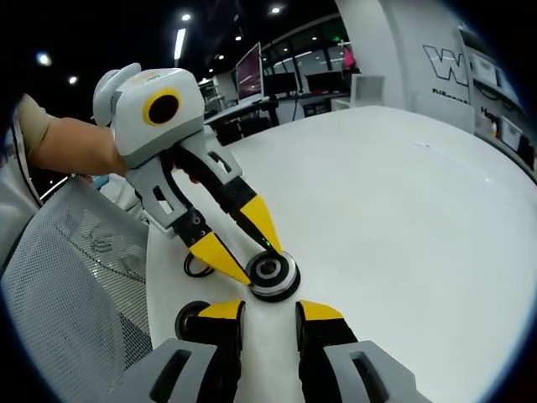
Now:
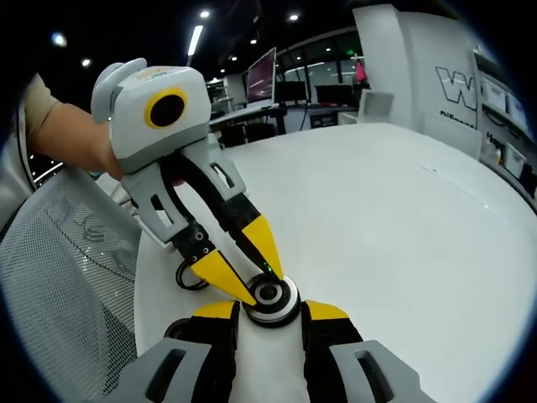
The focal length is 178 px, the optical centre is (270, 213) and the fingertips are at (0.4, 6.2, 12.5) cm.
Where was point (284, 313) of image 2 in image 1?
[283, 286]
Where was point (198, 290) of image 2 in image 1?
[205, 276]
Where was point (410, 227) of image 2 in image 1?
[404, 201]
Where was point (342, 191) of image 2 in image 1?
[335, 172]
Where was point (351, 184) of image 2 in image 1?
[343, 165]
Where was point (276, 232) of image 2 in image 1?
[273, 215]
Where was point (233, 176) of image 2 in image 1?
[230, 162]
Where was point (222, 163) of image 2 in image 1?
[219, 151]
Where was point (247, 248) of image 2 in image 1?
[246, 226]
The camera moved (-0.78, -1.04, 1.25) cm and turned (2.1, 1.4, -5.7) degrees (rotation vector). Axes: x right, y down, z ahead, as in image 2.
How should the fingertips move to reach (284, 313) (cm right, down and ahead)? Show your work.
In image 1: (283, 286)
Lens distortion: too large to triangulate
Depth ≈ 10.7 cm
Right of the camera ≈ 0.9 cm
Down from the camera ≈ 6.8 cm
From the fingertips = (right, down, depth) − fingertips = (0.9, 6.8, 10.7) − (0.4, 6.2, 12.5) = (0.5, 0.6, -1.8) cm
If I closed now, would that point be between the fingertips? yes
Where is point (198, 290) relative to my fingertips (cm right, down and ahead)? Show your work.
In image 1: (205, 276)
Lens distortion: too large to triangulate
Depth ≈ 14.7 cm
Right of the camera ≈ -6.8 cm
Down from the camera ≈ 7.3 cm
From the fingertips = (right, down, depth) − fingertips = (-6.8, 7.3, 14.7) − (0.4, 6.2, 12.5) = (-7.2, 1.1, 2.2) cm
If I closed now, would that point be between the fingertips? no
